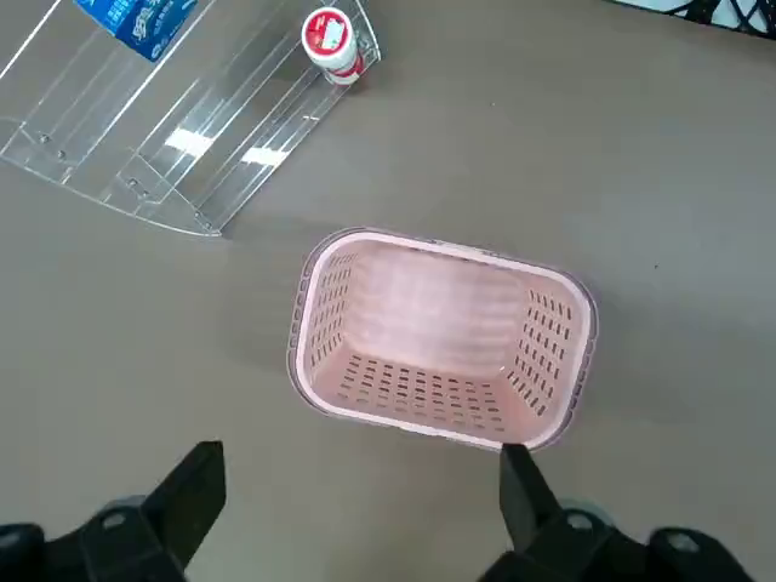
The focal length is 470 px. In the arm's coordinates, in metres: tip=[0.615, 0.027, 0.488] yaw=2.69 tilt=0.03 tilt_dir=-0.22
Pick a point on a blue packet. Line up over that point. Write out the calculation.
Blue packet: at (133, 18)
Spot straight below the gripper: (398, 287)
Error right in the picture: about -0.202 m
Error up in the picture: about 0.242 m
Picture right, in the arm's axes = (cos(yaw), sin(yaw)) = (cos(2.69), sin(2.69)) = (-0.900, 0.436)
Picture up, in the arm's axes = (-sin(yaw), cos(yaw)) = (-0.436, -0.900)
Move = error right * picture right + error up * picture up = -0.202 * (-0.900, 0.436) + 0.242 * (-0.436, -0.900) = (0.076, -0.306) m
Target = tip + move = (0.615, 0.027) + (0.076, -0.306) = (0.691, -0.279) m
Length of the move = sqrt(0.076^2 + (-0.306)^2) = 0.315 m
Lined up to begin with (within 0.02 m)? 0.315 >= 0.02, so no
